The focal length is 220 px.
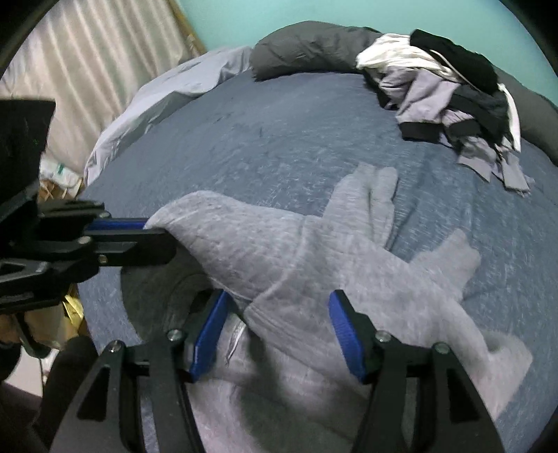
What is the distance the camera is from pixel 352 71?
0.562 meters

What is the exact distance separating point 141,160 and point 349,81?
72.4cm

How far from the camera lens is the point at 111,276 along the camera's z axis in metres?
0.323

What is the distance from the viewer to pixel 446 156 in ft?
0.963

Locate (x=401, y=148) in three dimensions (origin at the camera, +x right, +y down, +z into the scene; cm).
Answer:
(22.7, -17.1, 32.7)

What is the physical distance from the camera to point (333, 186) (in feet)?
1.034

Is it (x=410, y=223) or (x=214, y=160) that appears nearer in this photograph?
(x=410, y=223)

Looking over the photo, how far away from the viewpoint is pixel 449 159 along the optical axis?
0.946 ft

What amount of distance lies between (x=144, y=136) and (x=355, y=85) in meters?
0.810

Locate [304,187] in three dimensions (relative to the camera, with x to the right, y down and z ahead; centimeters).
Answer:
(4.0, -8.2, 32.6)

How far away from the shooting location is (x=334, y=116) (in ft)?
1.393

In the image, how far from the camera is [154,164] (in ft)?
1.638

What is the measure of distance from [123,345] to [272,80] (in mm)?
902

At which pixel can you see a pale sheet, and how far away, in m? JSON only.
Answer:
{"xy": [157, 101], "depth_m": 0.665}

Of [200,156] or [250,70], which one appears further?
[250,70]

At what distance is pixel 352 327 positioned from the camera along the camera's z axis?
0.274ft

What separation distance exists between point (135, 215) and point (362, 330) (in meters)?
0.479

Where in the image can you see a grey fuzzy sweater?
[279, 251]

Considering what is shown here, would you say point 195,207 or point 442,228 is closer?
point 195,207
